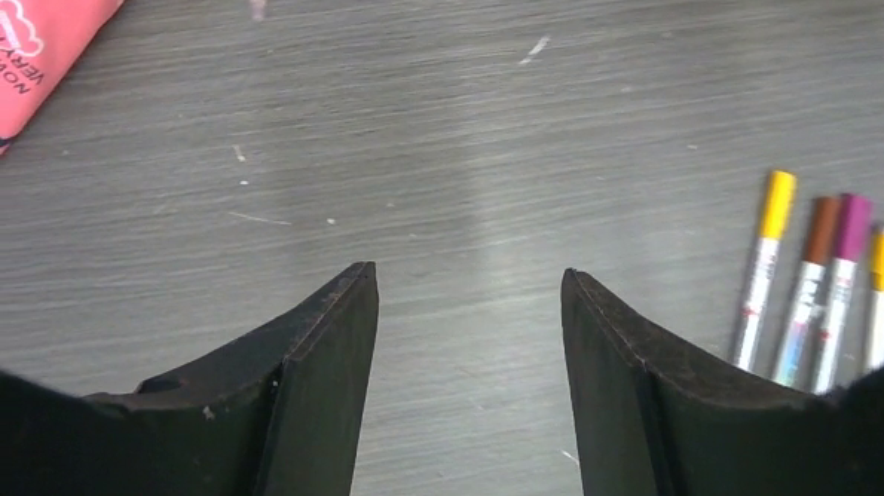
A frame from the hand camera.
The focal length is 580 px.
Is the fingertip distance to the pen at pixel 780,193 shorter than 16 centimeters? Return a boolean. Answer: false
